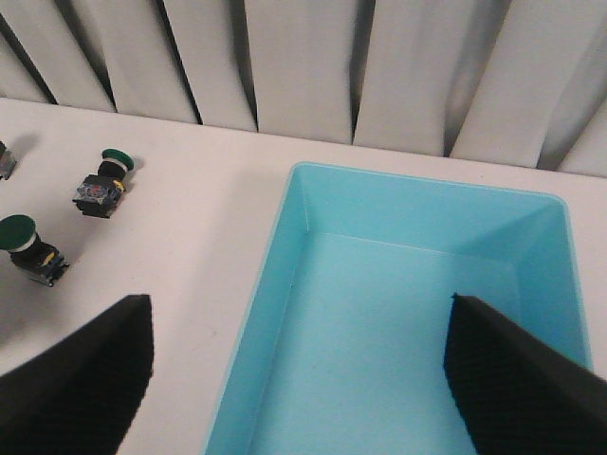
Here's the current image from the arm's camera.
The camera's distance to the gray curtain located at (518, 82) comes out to 45.6 centimeters.
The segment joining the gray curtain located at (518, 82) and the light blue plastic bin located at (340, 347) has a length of 30.5 centimeters.
